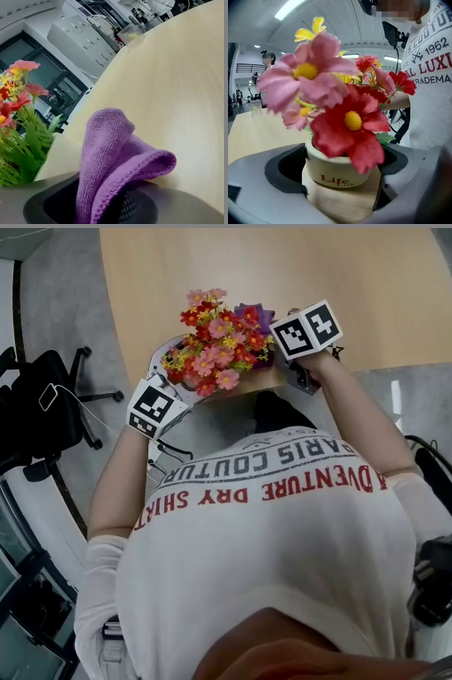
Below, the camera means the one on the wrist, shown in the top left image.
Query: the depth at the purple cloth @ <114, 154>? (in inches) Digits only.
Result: 3.1
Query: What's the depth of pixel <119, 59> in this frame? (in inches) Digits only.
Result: 23.1
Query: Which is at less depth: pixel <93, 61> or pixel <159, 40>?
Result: pixel <159, 40>
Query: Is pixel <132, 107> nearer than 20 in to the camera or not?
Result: yes
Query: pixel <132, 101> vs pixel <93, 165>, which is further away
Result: pixel <132, 101>
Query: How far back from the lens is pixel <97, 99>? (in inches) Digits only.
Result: 16.0
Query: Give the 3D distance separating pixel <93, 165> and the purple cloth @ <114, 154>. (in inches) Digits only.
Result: 0.8
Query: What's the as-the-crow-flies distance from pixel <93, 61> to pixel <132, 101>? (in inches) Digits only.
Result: 77.9
